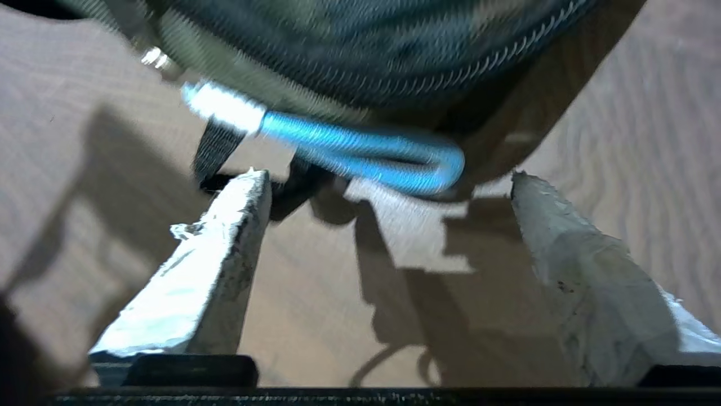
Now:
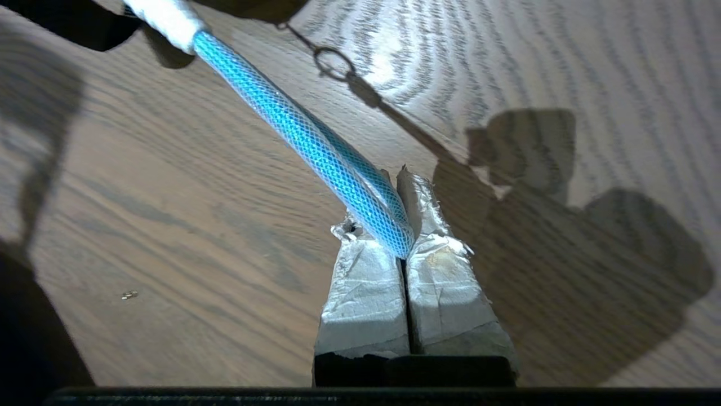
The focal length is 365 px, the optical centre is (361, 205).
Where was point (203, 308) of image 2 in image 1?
out of view
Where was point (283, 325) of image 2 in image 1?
out of view
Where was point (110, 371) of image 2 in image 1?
out of view
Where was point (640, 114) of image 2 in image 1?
out of view
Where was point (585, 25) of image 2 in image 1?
out of view
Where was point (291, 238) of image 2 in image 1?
out of view
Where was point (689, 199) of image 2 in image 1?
out of view
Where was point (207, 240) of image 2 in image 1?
out of view
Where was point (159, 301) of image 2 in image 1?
out of view
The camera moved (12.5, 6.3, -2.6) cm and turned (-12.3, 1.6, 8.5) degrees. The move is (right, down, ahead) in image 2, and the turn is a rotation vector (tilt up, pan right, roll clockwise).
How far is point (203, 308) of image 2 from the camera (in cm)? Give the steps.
In image 1: out of view, so can't triangulate
Estimated depth ≈ 32.3 cm
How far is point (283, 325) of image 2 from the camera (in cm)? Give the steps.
In image 1: out of view, so can't triangulate
Estimated depth ≈ 31.2 cm
